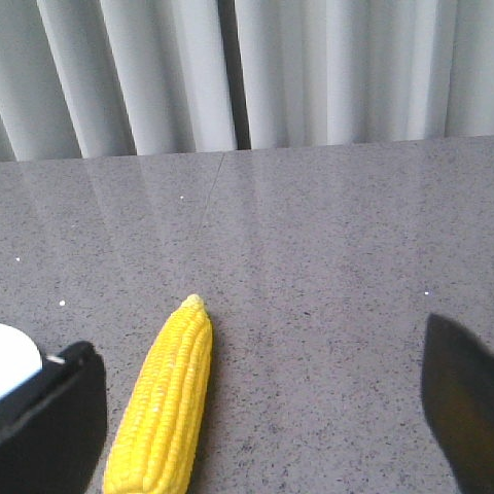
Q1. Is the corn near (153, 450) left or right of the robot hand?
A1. left

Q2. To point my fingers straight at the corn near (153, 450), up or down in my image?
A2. down

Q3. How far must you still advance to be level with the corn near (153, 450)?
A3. ~0.128 meters

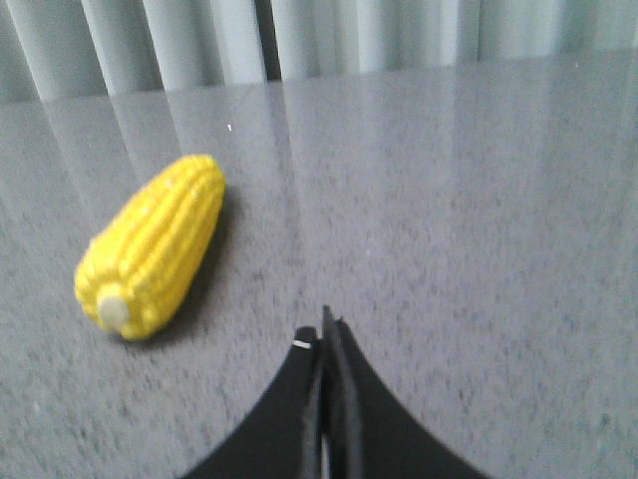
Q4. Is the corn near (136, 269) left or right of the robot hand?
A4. left

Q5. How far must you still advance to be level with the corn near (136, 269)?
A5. ~0.102 meters

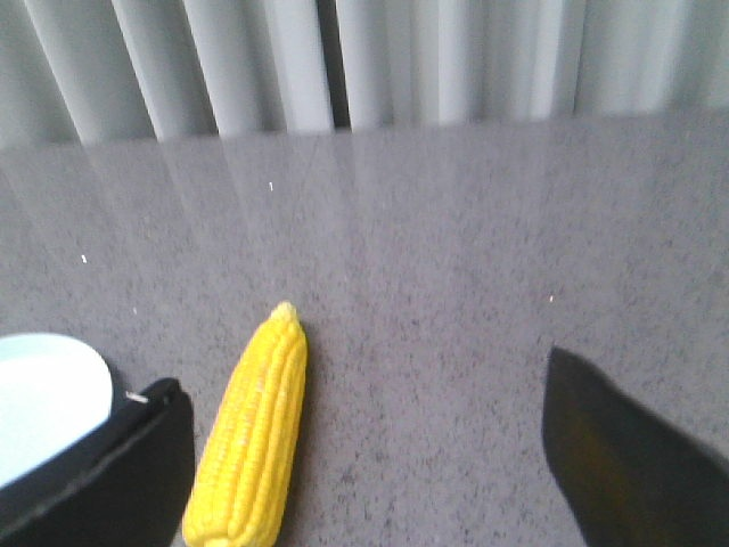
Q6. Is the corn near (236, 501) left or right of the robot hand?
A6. left

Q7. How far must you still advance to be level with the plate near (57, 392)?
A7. ~0.242 meters

